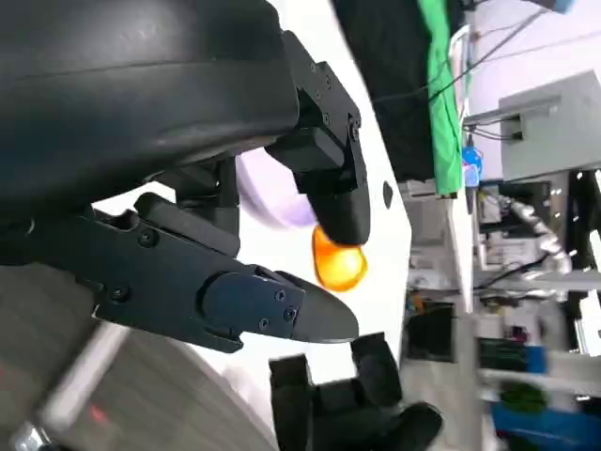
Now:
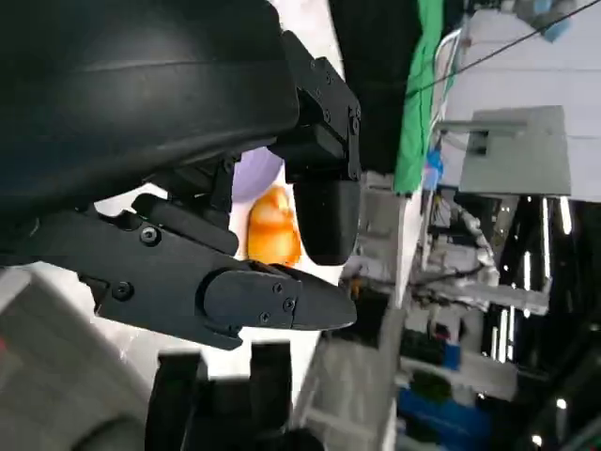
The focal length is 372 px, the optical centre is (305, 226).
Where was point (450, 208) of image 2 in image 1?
[497, 202]
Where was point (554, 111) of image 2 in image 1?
[586, 78]
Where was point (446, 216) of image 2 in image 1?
[495, 211]
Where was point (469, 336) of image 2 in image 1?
[551, 335]
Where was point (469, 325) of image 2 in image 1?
[548, 323]
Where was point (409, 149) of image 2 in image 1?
[445, 150]
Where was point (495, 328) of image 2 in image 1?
[578, 320]
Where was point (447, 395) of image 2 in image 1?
[543, 402]
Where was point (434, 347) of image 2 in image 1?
[514, 352]
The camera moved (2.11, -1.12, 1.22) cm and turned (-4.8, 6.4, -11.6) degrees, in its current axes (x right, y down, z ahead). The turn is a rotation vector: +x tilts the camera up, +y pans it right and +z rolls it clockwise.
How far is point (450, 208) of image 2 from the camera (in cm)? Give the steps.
Same point in image 1: (497, 202)
Lens distortion: small
Corrected for the turn = (497, 202) rotated by (4.8, -6.4, 11.6) degrees = (452, 206)
Shift in x = 452 − 450 = 2 px, too small to triangulate
Estimated depth ≈ 245.2 cm
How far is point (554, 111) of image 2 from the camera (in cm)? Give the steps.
Same point in image 1: (586, 78)
Lens distortion: small
Corrected for the turn = (586, 78) rotated by (4.8, -6.4, 11.6) degrees = (558, 108)
Shift in x = 558 − 554 = 4 px, too small to triangulate
Estimated depth ≈ 127.7 cm
